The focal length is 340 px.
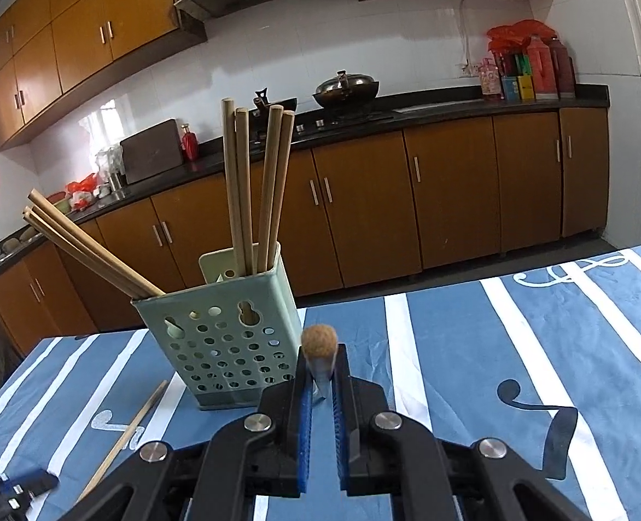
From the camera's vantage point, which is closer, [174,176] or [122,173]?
[174,176]

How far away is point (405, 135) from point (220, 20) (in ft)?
4.244

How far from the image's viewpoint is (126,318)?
1.696 m

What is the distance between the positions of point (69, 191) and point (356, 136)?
6.299 feet

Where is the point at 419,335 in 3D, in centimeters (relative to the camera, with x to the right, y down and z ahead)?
(10.8, 8.2, 35.3)

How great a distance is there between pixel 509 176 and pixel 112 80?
2.247 m

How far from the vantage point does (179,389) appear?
13.94 inches

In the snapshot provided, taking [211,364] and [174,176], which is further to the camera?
[174,176]

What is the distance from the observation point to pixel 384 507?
0.190 m

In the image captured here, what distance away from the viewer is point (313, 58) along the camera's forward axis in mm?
1633

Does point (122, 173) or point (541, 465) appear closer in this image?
point (541, 465)

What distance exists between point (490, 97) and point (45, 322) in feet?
8.978

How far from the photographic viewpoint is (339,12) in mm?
1511

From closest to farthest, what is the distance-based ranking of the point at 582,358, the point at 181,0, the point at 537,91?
the point at 582,358, the point at 181,0, the point at 537,91

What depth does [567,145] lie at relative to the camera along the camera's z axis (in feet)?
4.028

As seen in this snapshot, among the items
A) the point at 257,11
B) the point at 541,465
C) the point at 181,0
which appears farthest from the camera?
the point at 257,11

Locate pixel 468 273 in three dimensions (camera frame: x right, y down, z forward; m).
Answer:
(0.711, 0.061, 1.517)

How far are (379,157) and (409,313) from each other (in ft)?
3.478

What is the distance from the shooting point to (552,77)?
125.3 centimetres

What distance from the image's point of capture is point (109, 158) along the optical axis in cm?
175.2

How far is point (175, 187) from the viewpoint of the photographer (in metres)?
1.377

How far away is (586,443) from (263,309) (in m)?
0.287

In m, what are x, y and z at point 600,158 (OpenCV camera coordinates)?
(1.444, -0.543, 1.235)
